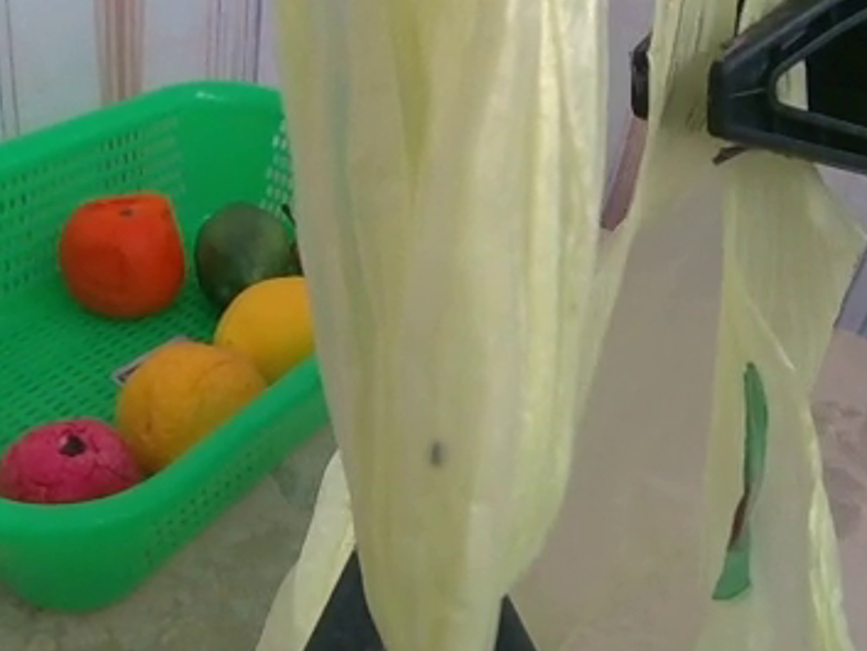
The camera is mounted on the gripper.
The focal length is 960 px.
In pixel coordinates with the origin at the top-left and y increasing downward, which has the larger y value: the green avocado or the pink-red fruit at [67, 460]?
(A) the pink-red fruit
(B) the green avocado
Answer: A
Suppose the green avocado is to be moved into the pink-red fruit at [67, 460]'s column of the photo. Is the needed shift toward the left?
(A) no
(B) yes
Answer: B
Working up from the photo's lower edge, would the green avocado be met later than the pink-red fruit at [67, 460]?
(A) yes
(B) no
Answer: A
If the arms must not cross, with one working from the image's left and the other from its right, which object goes to the right arm, the green avocado or the pink-red fruit at [67, 460]?
(A) the pink-red fruit
(B) the green avocado
Answer: B
